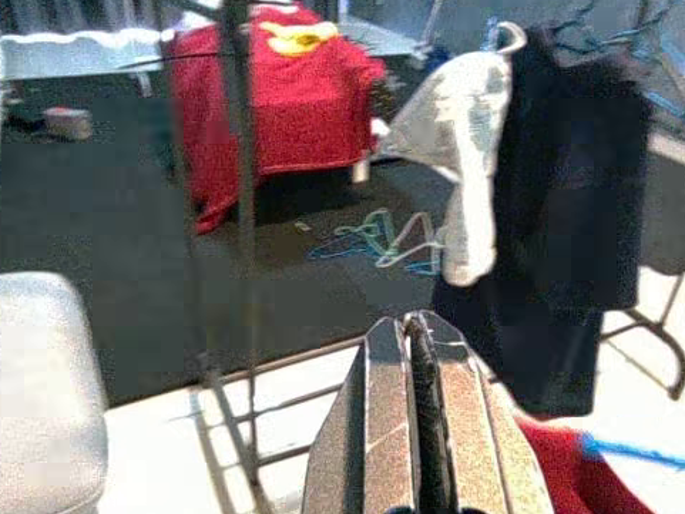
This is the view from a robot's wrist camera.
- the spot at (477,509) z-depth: 0.07 meters
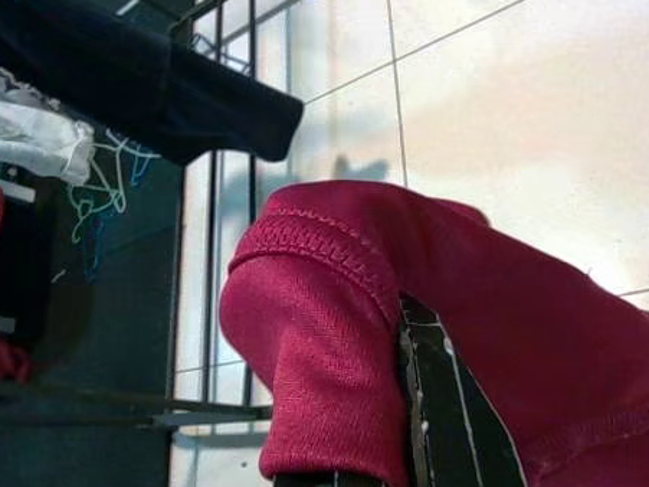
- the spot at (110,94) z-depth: 0.84 meters
